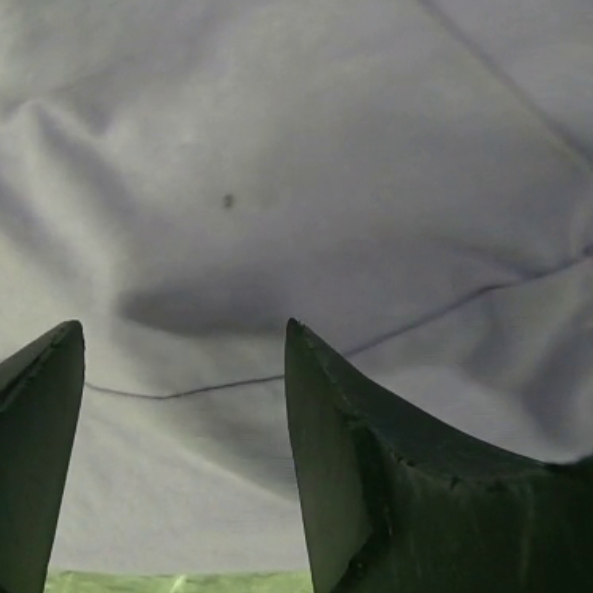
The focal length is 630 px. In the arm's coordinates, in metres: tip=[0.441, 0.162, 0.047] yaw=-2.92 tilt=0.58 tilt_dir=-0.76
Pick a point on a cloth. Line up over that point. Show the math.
Cloth: pixel (167, 116)
Going straight down, the gripper lands at: (223, 285)
Error right in the picture ≈ -0.014 m
Error up in the picture ≈ 0.046 m
Picture right, in the arm's axes = (cos(yaw), sin(yaw)) = (cos(-2.92), sin(-2.92)) = (-0.976, -0.220)
Picture up, in the arm's axes = (-sin(yaw), cos(yaw)) = (0.220, -0.976)
Move = error right × picture right + error up × picture up = -0.014 × (-0.976, -0.220) + 0.046 × (0.220, -0.976) = (0.024, -0.042) m
Goal = tip + move = (0.441, 0.162) + (0.024, -0.042) = (0.465, 0.120) m
Length of the move = √(0.024² + (-0.042)²) = 0.048 m
Lined up to begin with (within 0.02 m)? 0.048 ≥ 0.02, so no
